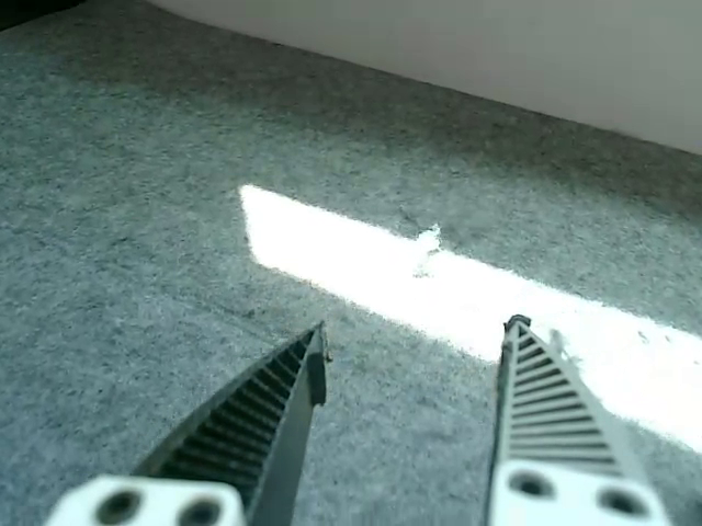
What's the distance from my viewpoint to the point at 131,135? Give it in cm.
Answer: 34.2 cm or so.
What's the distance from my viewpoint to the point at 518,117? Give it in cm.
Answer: 41.1 cm or so.
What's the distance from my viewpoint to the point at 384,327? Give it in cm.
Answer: 24.5 cm or so.
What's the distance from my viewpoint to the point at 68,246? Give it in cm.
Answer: 26.4 cm or so.
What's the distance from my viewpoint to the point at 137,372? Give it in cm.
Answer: 21.6 cm or so.
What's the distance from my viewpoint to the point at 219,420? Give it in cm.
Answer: 9.2 cm or so.
